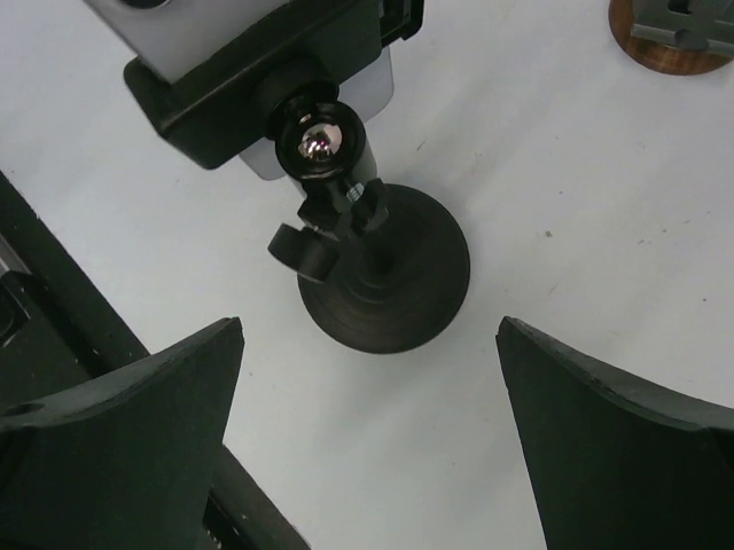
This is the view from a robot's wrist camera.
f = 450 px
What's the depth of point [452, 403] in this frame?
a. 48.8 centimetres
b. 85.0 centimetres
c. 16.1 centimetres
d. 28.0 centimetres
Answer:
d. 28.0 centimetres
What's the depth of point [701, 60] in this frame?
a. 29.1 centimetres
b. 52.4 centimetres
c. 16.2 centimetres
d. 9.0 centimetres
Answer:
a. 29.1 centimetres
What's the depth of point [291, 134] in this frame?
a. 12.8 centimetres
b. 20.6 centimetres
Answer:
a. 12.8 centimetres
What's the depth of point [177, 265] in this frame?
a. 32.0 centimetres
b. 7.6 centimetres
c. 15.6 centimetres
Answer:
a. 32.0 centimetres
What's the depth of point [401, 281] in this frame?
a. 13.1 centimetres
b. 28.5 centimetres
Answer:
b. 28.5 centimetres
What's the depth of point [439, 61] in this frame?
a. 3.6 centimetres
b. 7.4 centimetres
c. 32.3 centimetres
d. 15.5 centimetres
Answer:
c. 32.3 centimetres
